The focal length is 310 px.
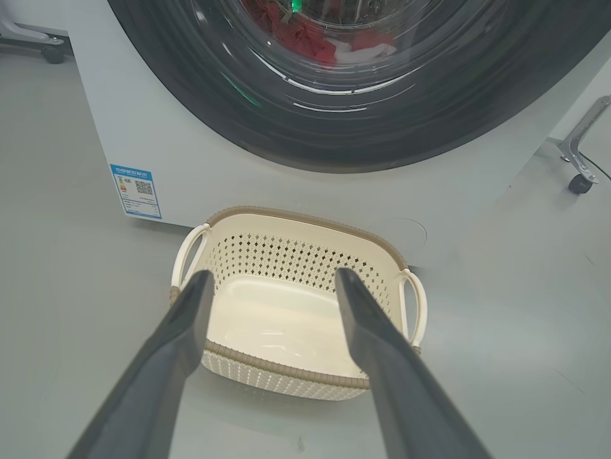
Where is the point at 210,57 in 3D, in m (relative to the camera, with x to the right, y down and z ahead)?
(-0.094, -0.173, 0.310)

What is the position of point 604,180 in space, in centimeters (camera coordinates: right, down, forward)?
(97.3, -16.0, 107.8)

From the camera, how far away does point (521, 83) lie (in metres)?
0.303

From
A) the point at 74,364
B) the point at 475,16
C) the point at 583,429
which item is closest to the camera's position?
the point at 475,16

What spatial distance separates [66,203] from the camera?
1.758ft

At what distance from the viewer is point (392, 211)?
480mm

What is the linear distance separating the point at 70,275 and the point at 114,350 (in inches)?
6.01

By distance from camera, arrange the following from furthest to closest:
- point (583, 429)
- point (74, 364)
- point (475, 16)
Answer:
point (583, 429) → point (74, 364) → point (475, 16)

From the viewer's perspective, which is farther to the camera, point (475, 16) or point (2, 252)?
point (2, 252)

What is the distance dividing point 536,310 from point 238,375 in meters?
0.581

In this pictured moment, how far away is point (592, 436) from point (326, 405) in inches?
16.27

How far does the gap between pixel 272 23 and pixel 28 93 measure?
79.8 cm

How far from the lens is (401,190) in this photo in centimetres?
44.9

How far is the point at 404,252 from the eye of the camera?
1.812ft

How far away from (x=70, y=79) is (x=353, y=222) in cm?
90.3

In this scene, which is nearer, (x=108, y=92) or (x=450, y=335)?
(x=108, y=92)

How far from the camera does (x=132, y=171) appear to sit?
1.457 ft

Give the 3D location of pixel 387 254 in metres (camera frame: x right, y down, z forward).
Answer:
(0.111, 0.034, 0.436)

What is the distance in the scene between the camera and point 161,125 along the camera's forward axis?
0.386m

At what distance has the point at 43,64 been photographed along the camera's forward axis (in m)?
0.837

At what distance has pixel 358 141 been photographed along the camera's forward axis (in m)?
0.353

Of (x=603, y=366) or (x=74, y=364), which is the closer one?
(x=74, y=364)

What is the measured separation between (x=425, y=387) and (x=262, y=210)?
0.389m
